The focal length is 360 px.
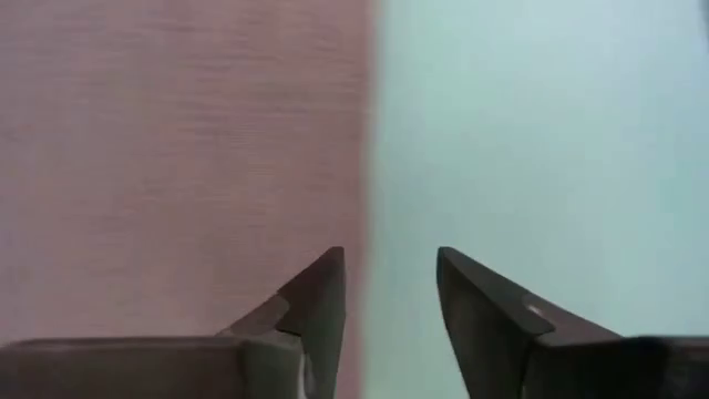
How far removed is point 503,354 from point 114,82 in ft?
0.60

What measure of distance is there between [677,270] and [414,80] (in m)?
0.19

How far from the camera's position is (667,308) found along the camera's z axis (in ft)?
0.66

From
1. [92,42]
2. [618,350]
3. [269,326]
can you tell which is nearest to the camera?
[618,350]

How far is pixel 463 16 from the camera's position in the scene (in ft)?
0.63

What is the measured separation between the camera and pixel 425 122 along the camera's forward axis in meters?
0.19

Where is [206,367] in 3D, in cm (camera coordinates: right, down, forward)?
(-1.5, 1.7, 3.6)

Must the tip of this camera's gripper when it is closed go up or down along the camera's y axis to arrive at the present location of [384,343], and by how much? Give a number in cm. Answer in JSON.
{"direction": "down", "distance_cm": 5.0}

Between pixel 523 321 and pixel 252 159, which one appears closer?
pixel 523 321

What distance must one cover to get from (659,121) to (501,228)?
0.12m

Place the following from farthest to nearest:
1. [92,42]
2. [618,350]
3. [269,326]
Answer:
[92,42]
[269,326]
[618,350]

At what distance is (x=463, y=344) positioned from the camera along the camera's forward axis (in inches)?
3.36

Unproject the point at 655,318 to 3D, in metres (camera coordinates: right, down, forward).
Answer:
(0.169, 0.065, 0.201)

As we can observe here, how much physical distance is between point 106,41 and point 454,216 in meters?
0.18

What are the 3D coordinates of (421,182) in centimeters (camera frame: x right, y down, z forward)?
(3.3, -1.1, 18.4)

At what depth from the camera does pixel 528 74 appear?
20.1 cm

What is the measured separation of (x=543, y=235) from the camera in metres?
0.19

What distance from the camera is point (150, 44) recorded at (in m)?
0.16

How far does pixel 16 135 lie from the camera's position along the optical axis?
0.503ft

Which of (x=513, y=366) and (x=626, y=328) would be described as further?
(x=626, y=328)

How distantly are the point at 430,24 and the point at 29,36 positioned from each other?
7.34 inches

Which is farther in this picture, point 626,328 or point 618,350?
point 626,328

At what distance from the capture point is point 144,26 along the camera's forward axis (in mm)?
162

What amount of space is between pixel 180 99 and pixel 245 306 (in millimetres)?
99

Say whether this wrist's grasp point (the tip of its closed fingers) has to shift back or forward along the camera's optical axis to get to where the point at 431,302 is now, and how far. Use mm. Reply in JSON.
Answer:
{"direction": "forward", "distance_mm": 73}

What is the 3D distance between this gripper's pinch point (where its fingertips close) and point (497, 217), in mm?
105

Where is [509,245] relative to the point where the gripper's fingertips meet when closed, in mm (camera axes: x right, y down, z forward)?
(71, 4, 82)
